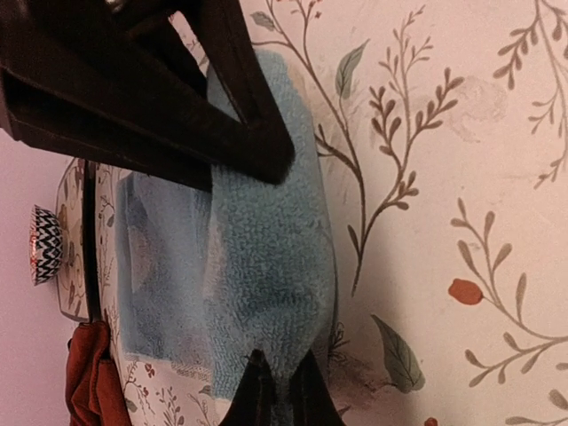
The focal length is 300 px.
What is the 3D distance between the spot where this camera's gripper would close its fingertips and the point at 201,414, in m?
0.114

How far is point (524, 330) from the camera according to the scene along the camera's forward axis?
0.213ft

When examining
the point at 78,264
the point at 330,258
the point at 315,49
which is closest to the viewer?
the point at 330,258

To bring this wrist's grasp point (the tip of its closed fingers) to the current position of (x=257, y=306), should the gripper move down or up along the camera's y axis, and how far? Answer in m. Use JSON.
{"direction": "up", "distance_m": 0.025}

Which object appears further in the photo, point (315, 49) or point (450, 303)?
point (315, 49)

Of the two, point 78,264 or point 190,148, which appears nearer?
point 190,148

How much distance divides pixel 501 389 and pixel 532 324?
0.90 inches

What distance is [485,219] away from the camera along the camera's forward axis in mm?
77

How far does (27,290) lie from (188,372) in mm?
406

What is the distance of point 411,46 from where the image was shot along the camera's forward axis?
94 mm

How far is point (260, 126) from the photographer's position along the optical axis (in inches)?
3.30

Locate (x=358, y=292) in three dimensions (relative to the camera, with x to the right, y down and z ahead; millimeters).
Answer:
(27, 30, 102)

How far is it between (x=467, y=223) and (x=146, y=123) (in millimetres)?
92

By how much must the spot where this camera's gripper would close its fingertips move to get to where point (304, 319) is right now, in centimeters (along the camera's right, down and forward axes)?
(0.6, -2.1, -1.5)

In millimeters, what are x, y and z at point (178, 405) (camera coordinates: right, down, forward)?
(-73, 139, 174)

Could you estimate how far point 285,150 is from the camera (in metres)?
0.089

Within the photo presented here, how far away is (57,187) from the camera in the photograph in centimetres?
44.9

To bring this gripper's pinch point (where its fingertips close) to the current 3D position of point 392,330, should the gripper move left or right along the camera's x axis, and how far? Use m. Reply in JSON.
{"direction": "right", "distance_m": 0.037}

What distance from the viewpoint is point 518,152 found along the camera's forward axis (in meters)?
0.071

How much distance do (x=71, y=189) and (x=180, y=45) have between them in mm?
379

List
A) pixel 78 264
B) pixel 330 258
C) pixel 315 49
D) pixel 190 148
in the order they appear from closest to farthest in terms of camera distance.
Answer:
1. pixel 190 148
2. pixel 330 258
3. pixel 315 49
4. pixel 78 264

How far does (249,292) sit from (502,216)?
0.077 m

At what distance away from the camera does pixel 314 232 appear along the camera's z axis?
0.289ft

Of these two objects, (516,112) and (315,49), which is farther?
(315,49)

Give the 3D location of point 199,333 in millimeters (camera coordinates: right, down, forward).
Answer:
(-45, 68, 151)

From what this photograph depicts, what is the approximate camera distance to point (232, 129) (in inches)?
2.92

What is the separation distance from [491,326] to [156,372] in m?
0.220
